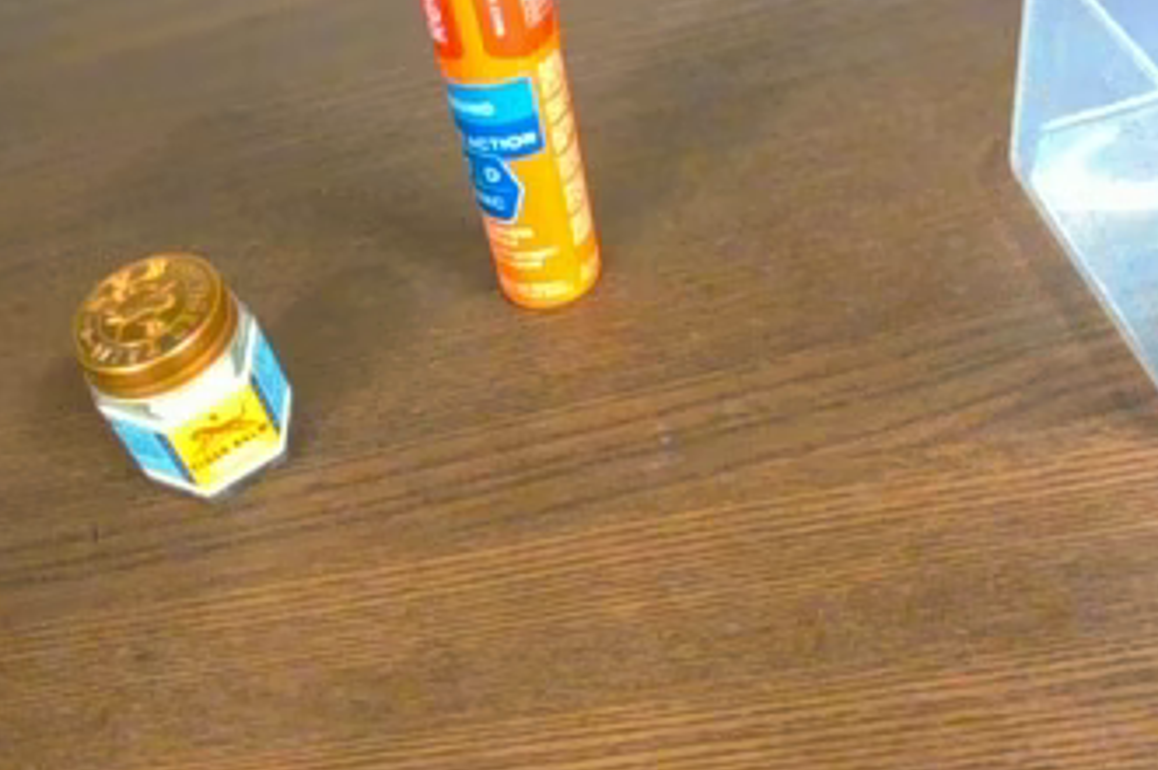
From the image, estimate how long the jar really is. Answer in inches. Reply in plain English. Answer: Best guess, 2.3 inches.
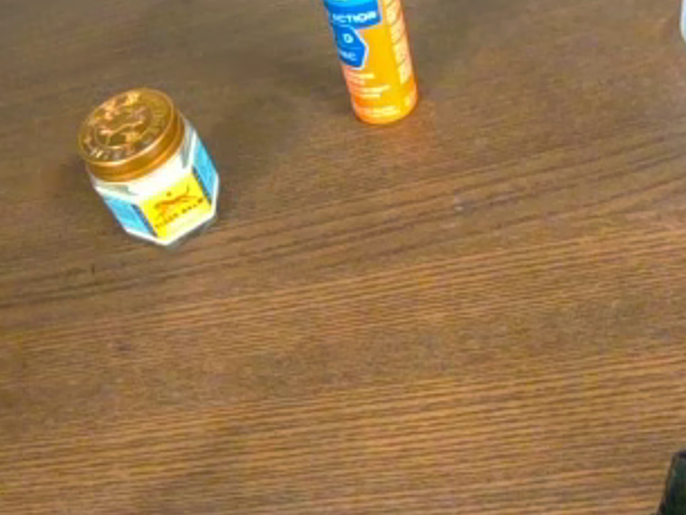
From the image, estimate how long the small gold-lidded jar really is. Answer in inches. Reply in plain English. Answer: Best guess, 2.3 inches.
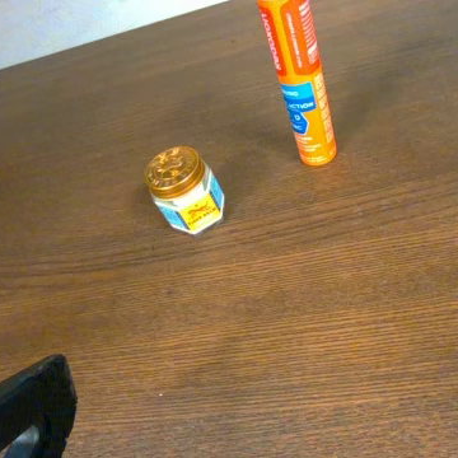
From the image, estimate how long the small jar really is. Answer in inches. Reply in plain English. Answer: Best guess, 2.3 inches.
